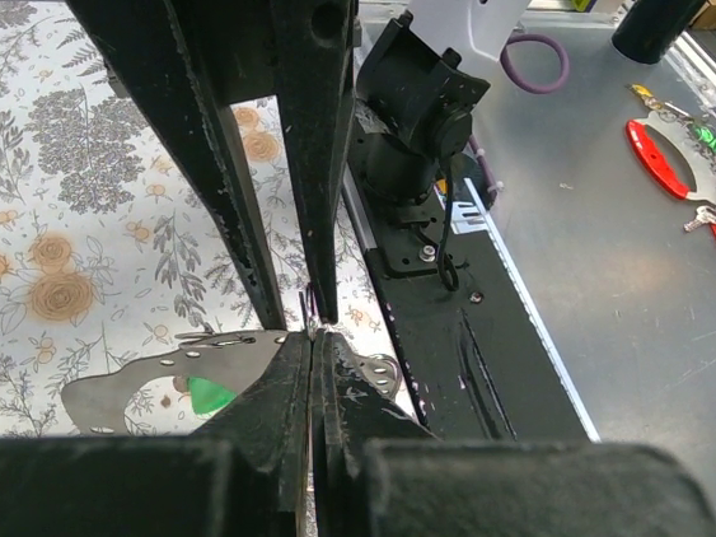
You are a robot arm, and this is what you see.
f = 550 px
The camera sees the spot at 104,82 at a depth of 51.3 cm.
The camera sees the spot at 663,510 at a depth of 3.1 cm.
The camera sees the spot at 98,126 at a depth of 48.0 cm.
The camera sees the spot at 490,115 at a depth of 60.7 cm.
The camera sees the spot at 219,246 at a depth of 43.7 cm.
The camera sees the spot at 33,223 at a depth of 41.0 cm.
